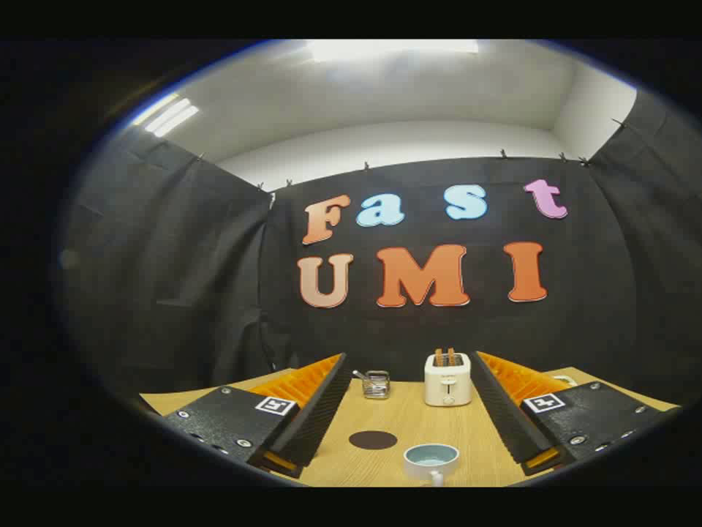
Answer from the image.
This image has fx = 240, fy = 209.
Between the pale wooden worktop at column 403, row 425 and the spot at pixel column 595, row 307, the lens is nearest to the pale wooden worktop at column 403, row 425.
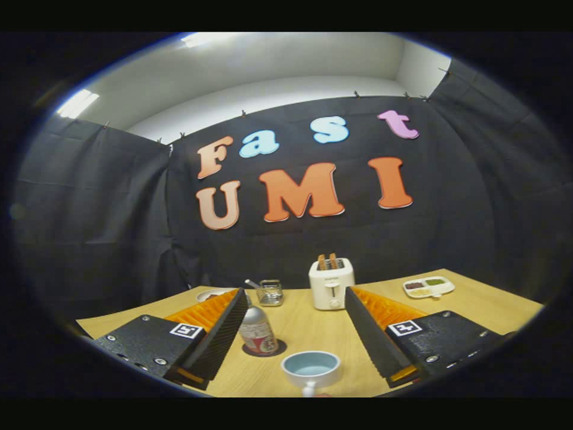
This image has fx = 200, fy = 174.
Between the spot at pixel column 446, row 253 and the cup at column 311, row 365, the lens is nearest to the cup at column 311, row 365.
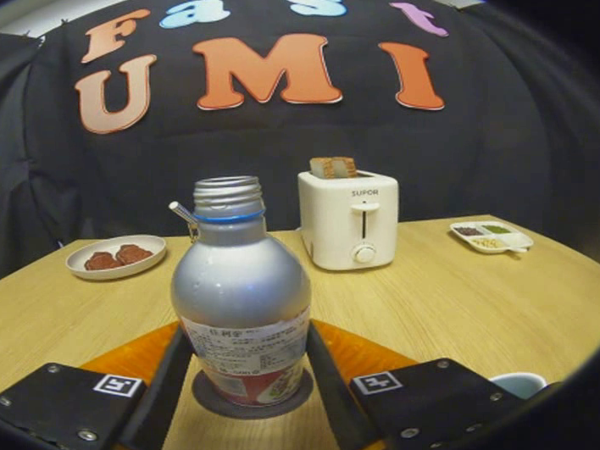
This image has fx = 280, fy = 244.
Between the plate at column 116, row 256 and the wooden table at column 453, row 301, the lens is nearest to the wooden table.
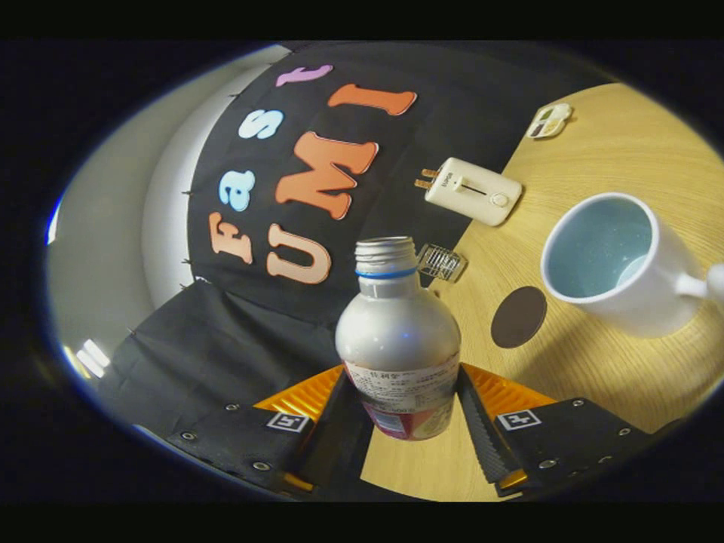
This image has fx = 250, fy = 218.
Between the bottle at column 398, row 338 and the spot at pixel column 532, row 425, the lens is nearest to the spot at pixel column 532, row 425.
